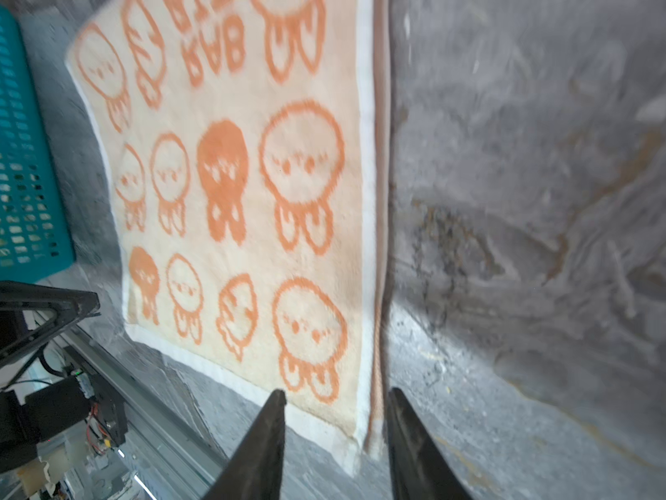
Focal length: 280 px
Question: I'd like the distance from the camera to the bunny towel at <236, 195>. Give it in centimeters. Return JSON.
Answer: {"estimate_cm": 16.3}

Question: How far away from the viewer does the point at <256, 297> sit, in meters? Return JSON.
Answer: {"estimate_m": 0.170}

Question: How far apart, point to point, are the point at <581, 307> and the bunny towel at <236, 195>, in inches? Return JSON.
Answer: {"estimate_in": 6.4}

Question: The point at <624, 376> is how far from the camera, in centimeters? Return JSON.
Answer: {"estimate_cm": 8.6}

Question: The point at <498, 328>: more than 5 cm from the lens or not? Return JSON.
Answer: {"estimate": true}

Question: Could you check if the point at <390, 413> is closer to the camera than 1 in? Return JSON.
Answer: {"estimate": false}

